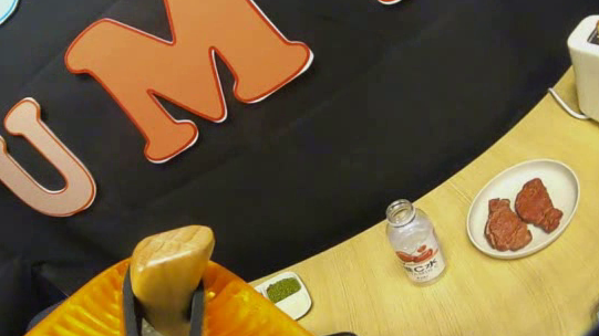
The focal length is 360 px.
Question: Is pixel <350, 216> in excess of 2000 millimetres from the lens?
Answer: No

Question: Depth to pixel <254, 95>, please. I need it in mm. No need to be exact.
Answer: 582 millimetres

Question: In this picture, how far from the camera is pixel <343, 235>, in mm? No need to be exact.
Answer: 764 millimetres

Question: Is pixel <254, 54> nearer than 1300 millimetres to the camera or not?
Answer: Yes

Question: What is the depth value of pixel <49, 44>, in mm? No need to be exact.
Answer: 482 millimetres

